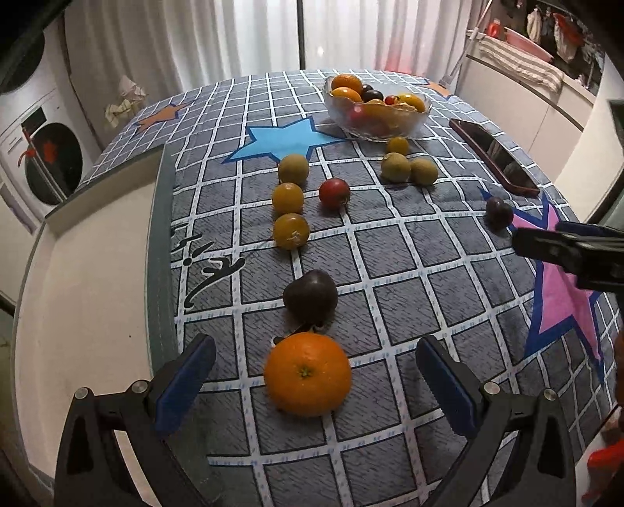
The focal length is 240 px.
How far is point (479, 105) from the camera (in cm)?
110.9
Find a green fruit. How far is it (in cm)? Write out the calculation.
Position in the image: (293, 169)
Opposite edges: (277, 166), (309, 172)
Apparent size = sqrt((309 - 277)^2 + (172 - 166)^2) = 33 px
Real size ≈ 2.5 cm
Distance from the camera = focal length * real size / apparent size = 240 * 2.5 / 33 = 18.2 cm
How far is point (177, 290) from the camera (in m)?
0.139
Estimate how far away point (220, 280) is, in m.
0.143
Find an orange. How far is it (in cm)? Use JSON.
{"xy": [307, 373], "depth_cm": 8.7}
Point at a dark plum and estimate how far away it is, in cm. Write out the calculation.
Position in the image: (310, 298)
Opposite edges: (290, 314), (336, 286)
Apparent size = sqrt((336 - 290)^2 + (314 - 286)^2) = 54 px
Real size ≈ 2.8 cm
Distance from the camera = focal length * real size / apparent size = 240 * 2.8 / 54 = 12.4 cm
